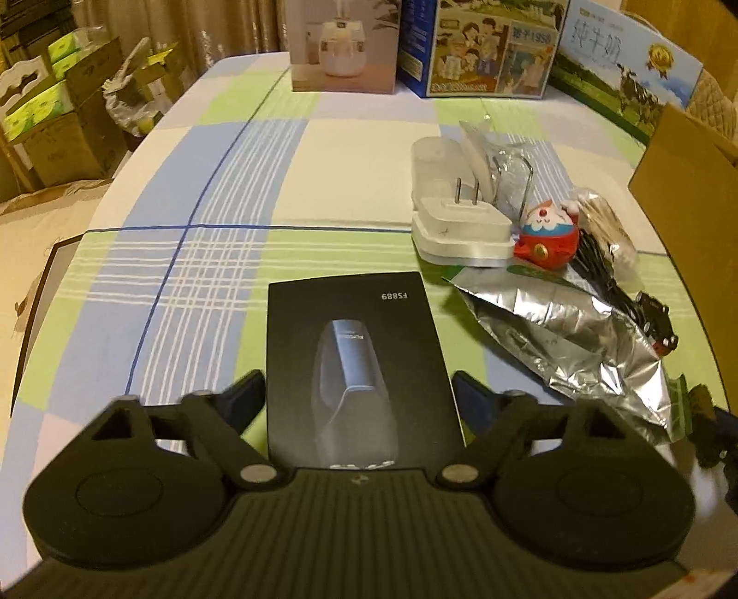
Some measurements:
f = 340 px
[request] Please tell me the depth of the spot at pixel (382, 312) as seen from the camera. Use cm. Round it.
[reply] 16
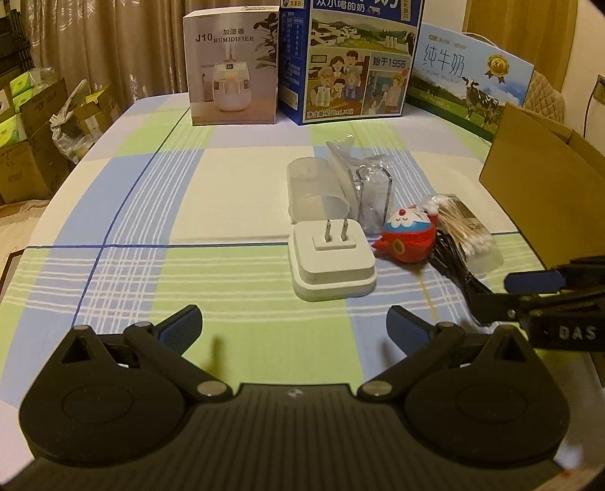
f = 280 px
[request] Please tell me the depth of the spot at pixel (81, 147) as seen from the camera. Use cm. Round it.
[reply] 72
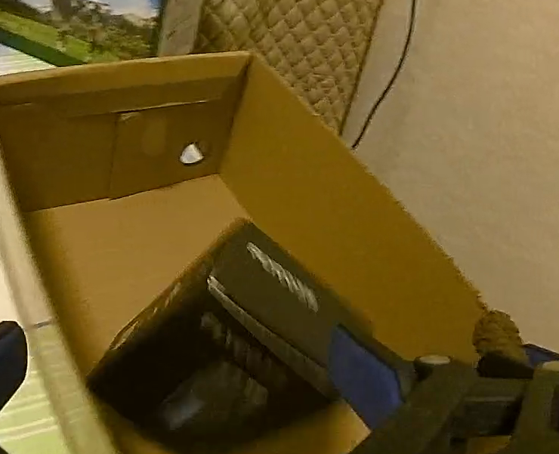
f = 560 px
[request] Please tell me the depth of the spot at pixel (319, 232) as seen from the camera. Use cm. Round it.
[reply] 42
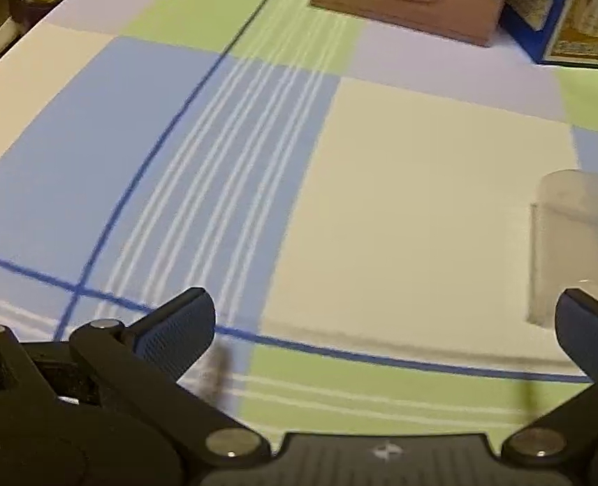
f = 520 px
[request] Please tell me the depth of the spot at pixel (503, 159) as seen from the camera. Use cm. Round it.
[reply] 26
